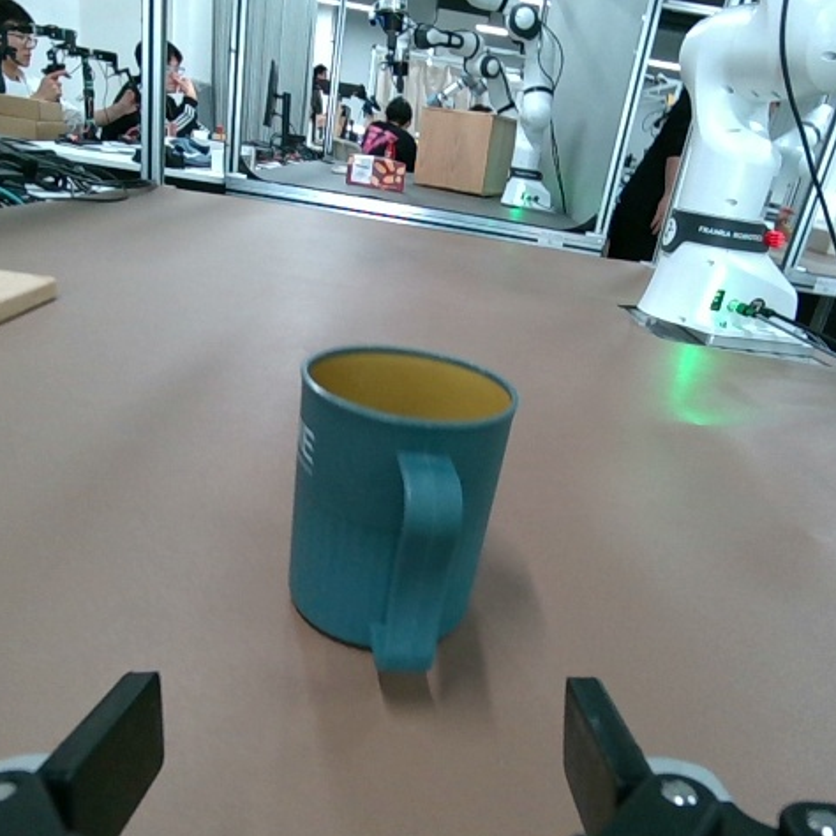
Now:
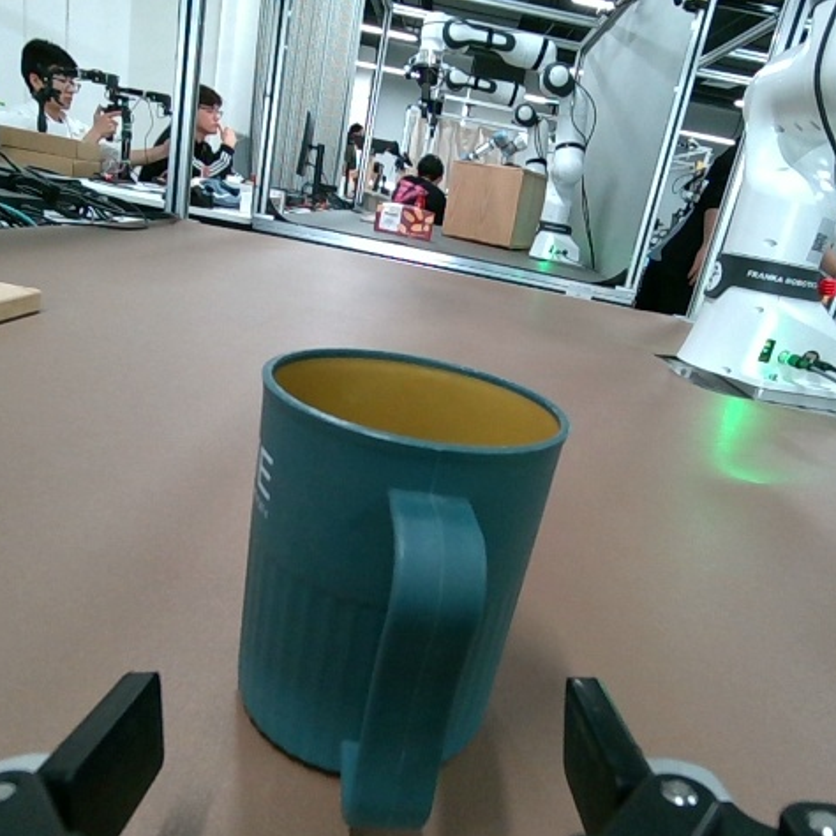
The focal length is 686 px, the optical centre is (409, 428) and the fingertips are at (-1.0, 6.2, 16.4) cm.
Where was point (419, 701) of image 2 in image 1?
[423, 586]
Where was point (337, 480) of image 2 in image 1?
[360, 447]
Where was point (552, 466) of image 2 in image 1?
[507, 431]
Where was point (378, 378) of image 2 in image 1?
[381, 368]
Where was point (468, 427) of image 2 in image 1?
[448, 404]
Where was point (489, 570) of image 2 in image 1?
[464, 505]
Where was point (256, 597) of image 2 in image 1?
[305, 530]
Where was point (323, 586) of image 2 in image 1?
[355, 519]
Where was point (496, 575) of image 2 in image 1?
[470, 508]
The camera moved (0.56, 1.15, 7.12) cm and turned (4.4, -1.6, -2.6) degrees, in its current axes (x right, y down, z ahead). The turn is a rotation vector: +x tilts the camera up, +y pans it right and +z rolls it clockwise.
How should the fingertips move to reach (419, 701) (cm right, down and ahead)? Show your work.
Match in image 1: (423, 586)
Lens distortion: small
With the camera's turn undone = (423, 586) rotated by (-4.4, 1.6, 2.6) degrees = (434, 644)
Parallax in y = 644 − 701 = -57 px
Pixels from centre = 644 − 428 = 216 px
Depth = (focal length × move down − pixels from centre × move ahead) ÷ parallax = (686 × 1.15 − 216 × 7.12) ÷ (-57) = (788.9 − 1537.92) ÷ (-57) = -749.02 ÷ (-57) = 13.1 cm
Right of the camera = (x − centre x) × depth ÷ focal length = (419 − 409) × 13.1 ÷ 686 = 0.2 cm
Down from the camera = (y − centre y) × depth ÷ focal length = (701 − 428) × 13.1 ÷ 686 = 5.2 cm
From the fingertips = (right, down, depth) − fingertips = (0.2, 5.2, 13.1) − (-1.0, 6.2, 16.4) = (1.2, -1.0, -3.3) cm
Would the fingertips close on that exact spot? maybe
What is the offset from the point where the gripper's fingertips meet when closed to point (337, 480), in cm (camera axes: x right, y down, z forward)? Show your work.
Match in image 1: (360, 447)
Lens distortion: small
With the camera's turn undone = (360, 447) rotated by (-4.4, 1.6, 2.6) degrees = (377, 498)
Parallax in x = 377 − 337 = 40 px
Pixels from centre = 377 − 409 = -32 px
Depth = (focal length × move right − pixels from centre × move ahead) ÷ parallax = (686 × 0.56 − (-32) × 7.12) ÷ 40 = (384.16 − (-227.84)) ÷ 40 = 612 ÷ 40 = 15.3 cm
Right of the camera = (x − centre x) × depth ÷ focal length = (337 − 409) × 15.3 ÷ 686 = -1.6 cm
Down from the camera = (y − centre y) × depth ÷ focal length = (480 − 428) × 15.3 ÷ 686 = 1.2 cm
From the fingertips = (right, down, depth) − fingertips = (-1.6, 1.2, 15.3) − (-1.0, 6.2, 16.4) = (-0.6, -5.0, -1.1) cm
Would the fingertips close on that exact spot? no
